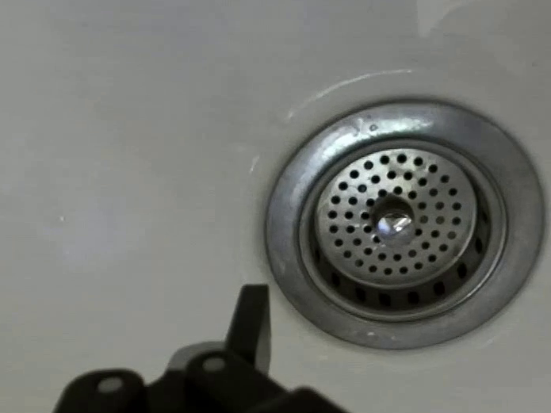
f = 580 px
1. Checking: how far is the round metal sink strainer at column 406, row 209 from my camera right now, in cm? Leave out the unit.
23.4
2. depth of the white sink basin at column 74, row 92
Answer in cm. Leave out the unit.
20.8
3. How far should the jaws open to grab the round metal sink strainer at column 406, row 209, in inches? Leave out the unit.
4.4
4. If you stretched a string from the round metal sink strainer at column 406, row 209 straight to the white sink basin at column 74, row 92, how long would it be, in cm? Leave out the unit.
13.1
